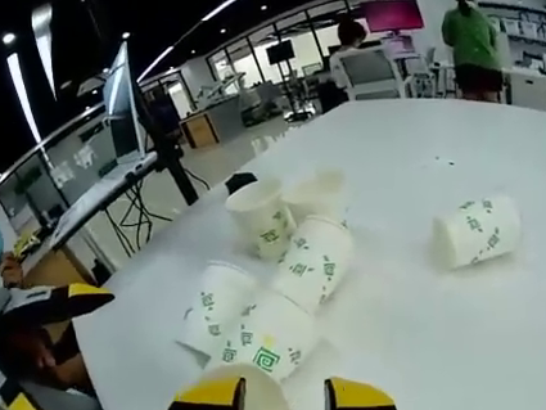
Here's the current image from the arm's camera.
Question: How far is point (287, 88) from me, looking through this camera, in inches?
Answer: That's 181.4 in.

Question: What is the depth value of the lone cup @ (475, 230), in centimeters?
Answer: Looks like 19.5 cm.

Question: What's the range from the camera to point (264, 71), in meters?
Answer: Its depth is about 5.372 m.

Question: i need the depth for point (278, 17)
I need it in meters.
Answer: 4.606 m, roughly.

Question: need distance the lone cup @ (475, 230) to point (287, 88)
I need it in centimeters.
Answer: Looks like 491.5 cm.

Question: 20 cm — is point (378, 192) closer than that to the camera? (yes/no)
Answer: no

